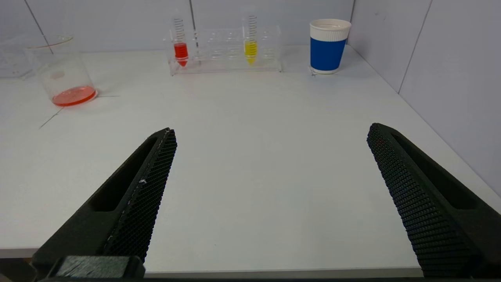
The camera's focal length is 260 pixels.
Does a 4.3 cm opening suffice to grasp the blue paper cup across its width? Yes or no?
no
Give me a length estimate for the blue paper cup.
I'd say 11.1 cm.
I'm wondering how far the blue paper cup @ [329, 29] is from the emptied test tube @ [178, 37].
Around 29.3 cm, point to point.
